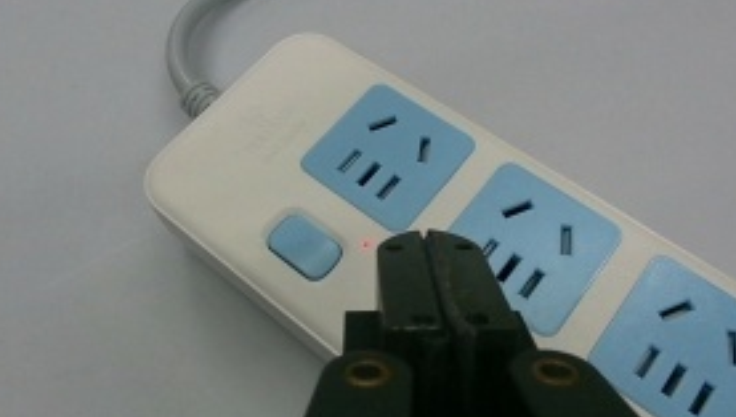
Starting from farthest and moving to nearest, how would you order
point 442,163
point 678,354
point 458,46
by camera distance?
point 458,46, point 442,163, point 678,354

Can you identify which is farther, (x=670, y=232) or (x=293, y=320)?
(x=670, y=232)

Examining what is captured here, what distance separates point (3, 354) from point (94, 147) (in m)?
0.070

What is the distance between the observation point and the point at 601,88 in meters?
0.192

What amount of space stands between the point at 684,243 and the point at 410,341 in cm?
12.3

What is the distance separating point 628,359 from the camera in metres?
0.121

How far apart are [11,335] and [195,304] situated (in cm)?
5.3

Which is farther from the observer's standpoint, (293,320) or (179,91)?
(179,91)

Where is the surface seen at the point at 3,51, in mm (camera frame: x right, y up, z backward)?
(-134, 58, -217)

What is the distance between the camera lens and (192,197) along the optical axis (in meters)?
0.149

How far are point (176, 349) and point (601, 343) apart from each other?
0.111 meters

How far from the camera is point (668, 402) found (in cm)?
11.7

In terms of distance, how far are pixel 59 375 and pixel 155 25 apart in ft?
0.423

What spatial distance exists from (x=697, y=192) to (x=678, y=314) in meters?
0.061

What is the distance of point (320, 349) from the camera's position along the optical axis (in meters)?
0.138

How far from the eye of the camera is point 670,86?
19.1 centimetres

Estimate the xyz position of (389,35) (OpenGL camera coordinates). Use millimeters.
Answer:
(8, 61, -208)

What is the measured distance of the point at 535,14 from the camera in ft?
0.684

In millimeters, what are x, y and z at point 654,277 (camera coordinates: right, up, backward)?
(65, -16, -129)

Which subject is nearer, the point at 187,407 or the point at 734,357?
the point at 734,357

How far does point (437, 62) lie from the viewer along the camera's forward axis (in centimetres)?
20.1

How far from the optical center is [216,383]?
0.155m

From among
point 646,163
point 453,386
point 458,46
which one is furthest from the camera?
point 458,46
